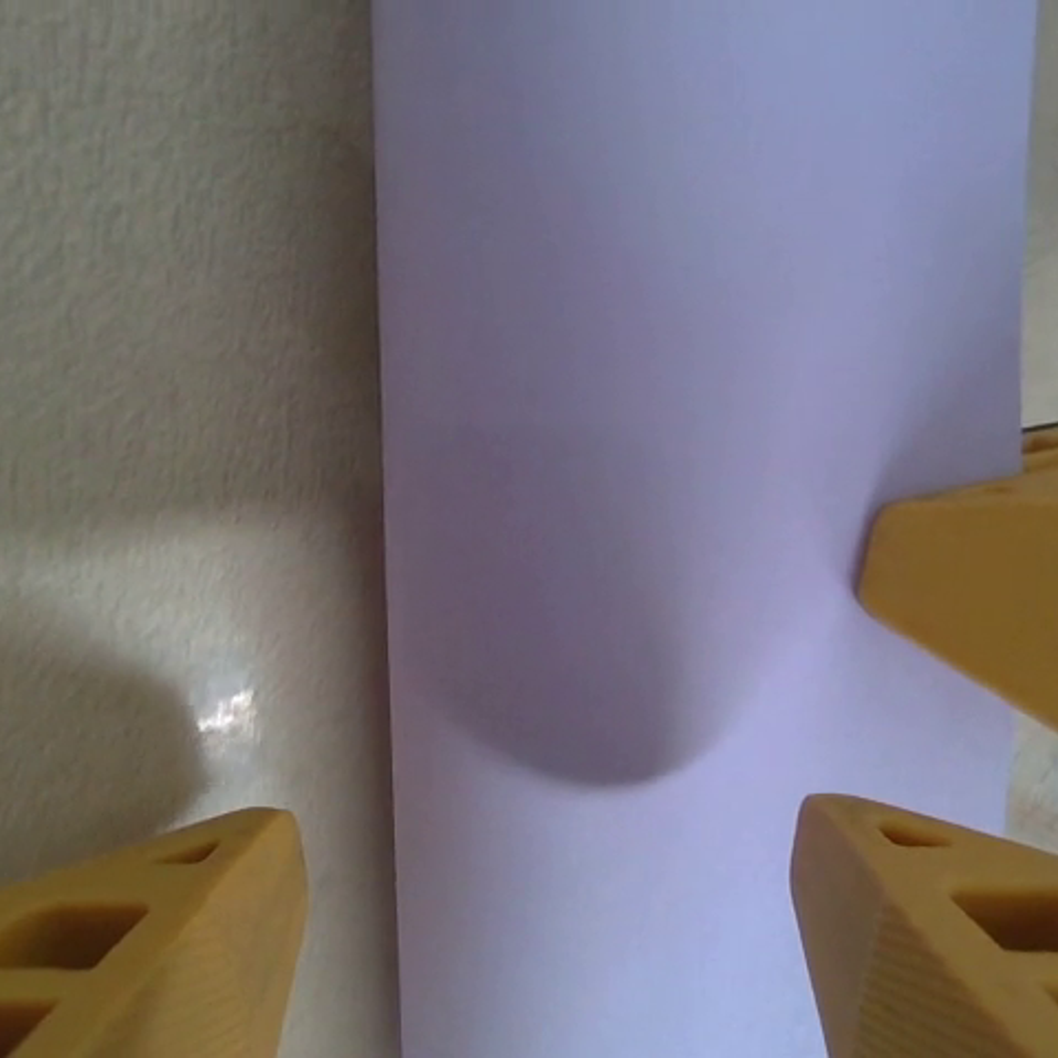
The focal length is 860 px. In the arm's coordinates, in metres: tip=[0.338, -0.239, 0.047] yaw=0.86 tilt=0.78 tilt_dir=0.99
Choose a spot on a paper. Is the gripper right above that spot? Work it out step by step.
Paper: pixel (702, 243)
Where the gripper would land: (490, 801)
Error right in the picture: about 0.027 m
Error up in the picture: about 0.061 m
Picture right, in the arm's axes = (cos(yaw), sin(yaw)) = (cos(0.86), sin(0.86)) = (0.652, 0.758)
Picture up, in the arm's axes = (-sin(yaw), cos(yaw)) = (-0.758, 0.652)
Move = error right * picture right + error up * picture up = 0.027 * (0.652, 0.758) + 0.061 * (-0.758, 0.652) = (-0.029, 0.060) m
Target = tip + move = (0.338, -0.239) + (-0.029, 0.060) = (0.309, -0.179) m
Distance to move = sqrt((-0.029)^2 + 0.060^2) = 0.067 m
Lined up (within 0.02 m)? 0.067 >= 0.02, so no
